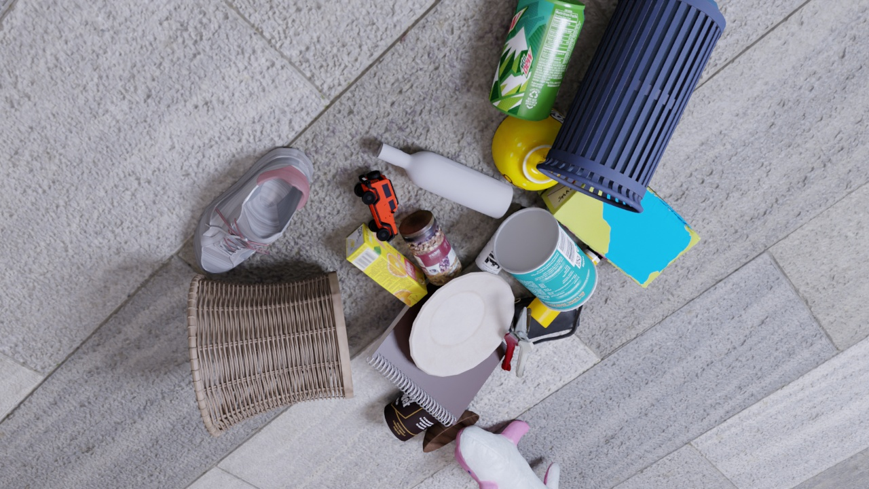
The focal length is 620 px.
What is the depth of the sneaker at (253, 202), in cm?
85.4
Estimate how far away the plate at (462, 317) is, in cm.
97.1
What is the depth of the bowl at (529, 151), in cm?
85.6
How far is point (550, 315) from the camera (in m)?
0.952
